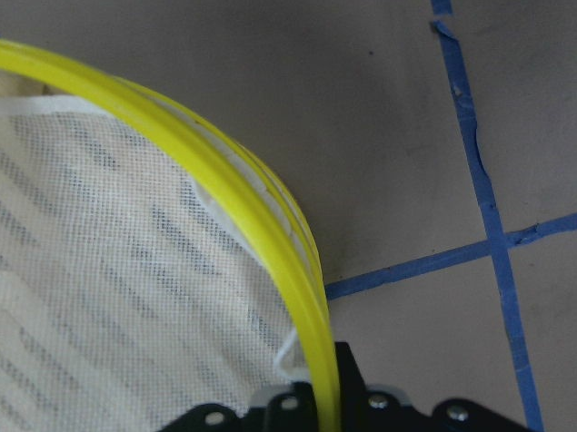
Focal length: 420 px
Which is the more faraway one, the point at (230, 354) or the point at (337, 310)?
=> The point at (337, 310).
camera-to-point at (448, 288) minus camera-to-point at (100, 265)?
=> 10.1cm.
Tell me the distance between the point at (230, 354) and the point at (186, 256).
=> 4.0cm.
